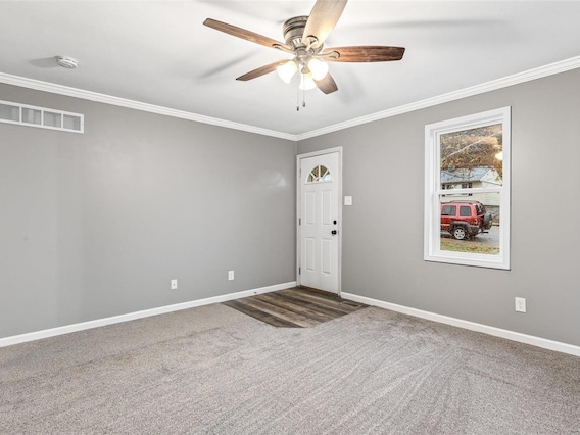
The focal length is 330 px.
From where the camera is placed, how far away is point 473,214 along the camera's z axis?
11.8 ft

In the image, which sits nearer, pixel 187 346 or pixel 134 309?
pixel 187 346

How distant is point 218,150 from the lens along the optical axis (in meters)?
4.65

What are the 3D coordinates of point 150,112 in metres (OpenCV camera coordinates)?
(-1.68, -1.26, 4.06)

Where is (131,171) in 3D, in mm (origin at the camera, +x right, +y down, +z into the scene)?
(-1842, -540, 3930)

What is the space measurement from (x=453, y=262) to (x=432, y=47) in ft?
7.23

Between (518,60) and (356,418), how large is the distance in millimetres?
3093

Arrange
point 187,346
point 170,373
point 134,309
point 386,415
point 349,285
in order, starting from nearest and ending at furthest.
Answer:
point 386,415 → point 170,373 → point 187,346 → point 134,309 → point 349,285

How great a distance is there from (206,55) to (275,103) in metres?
1.25

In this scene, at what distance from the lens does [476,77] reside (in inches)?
123

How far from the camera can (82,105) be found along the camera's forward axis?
3.60m

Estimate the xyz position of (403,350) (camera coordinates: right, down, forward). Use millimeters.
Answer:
(1022, 1194, 2941)

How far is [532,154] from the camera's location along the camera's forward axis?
9.86ft

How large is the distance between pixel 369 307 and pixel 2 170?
4174 millimetres

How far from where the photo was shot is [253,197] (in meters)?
5.03

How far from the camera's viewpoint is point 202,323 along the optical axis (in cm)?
377

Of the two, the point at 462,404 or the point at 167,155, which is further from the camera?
the point at 167,155

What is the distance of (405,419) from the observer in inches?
78.1

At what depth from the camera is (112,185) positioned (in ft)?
12.5

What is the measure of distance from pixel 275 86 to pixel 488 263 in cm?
282

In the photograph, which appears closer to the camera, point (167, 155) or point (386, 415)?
point (386, 415)

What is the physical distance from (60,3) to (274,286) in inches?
162

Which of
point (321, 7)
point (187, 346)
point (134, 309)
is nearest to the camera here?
point (321, 7)
